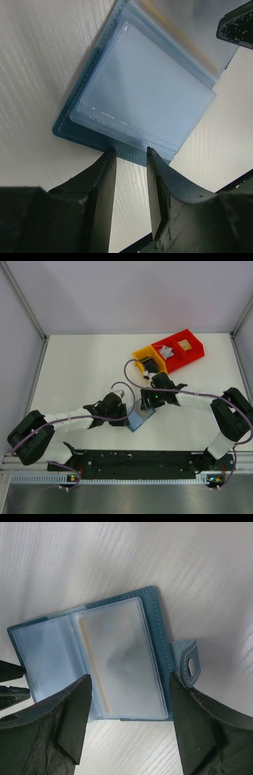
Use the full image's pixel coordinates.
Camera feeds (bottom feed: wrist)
Which is nearer to the fingers' tips: the card at x=93, y=664 or the pale sleeve at x=123, y=659? Tell me briefly.
The pale sleeve sits closer.
How far forward must the end effector still travel before its fingertips draw level with the holder at x=159, y=635 (inches)? Tell me briefly.
0.8 inches from the fingertips.
How far sideways must you move the gripper to be aligned with the holder at x=159, y=635 (inches)? Tell me briefly.
0.8 inches to the right, more or less.
